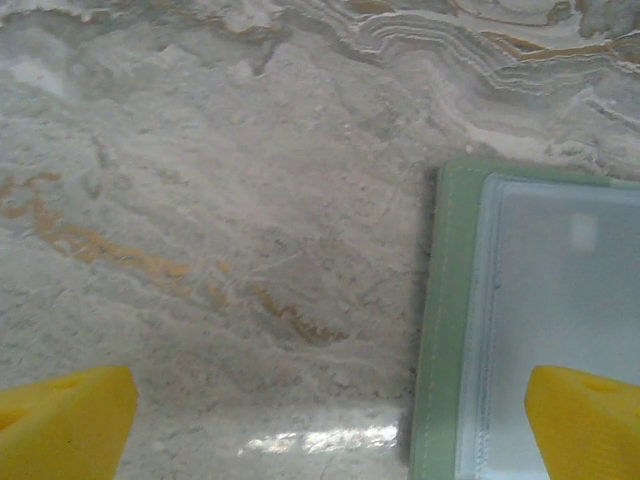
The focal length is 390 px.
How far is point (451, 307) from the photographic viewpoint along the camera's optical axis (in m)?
0.119

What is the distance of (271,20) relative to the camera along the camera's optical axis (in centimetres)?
12.5

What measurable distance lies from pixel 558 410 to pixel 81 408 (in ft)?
0.316

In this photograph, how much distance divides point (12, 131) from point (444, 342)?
14.8cm

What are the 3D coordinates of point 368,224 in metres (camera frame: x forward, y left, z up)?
(0.127, -0.014, 0.005)

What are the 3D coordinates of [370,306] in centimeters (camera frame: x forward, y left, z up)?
(12.7, -1.5, -2.1)

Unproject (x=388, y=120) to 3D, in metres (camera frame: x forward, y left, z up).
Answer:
(0.127, -0.021, 0.039)

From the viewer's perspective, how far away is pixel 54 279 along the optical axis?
12.1 cm

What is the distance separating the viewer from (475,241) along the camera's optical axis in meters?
0.118

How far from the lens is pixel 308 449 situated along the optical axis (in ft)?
0.411

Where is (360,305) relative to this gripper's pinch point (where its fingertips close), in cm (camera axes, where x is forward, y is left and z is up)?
(3.4, -1.0, 1.4)

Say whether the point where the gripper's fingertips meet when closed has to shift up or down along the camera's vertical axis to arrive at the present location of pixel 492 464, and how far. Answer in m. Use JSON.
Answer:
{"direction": "down", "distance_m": 0.035}

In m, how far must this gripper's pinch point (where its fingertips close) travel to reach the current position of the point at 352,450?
0.047

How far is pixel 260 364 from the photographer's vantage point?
0.125 m

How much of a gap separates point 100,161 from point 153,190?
0.74 inches

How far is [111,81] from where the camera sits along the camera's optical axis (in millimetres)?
122

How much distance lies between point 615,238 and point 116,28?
172 millimetres

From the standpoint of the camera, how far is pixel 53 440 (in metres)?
0.068

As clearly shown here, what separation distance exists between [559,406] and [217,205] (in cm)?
10.4

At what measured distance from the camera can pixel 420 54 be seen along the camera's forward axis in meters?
0.128

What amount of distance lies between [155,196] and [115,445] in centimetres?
7.0

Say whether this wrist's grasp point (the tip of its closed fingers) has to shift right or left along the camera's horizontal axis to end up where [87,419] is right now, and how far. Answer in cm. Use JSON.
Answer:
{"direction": "left", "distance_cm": 4.8}
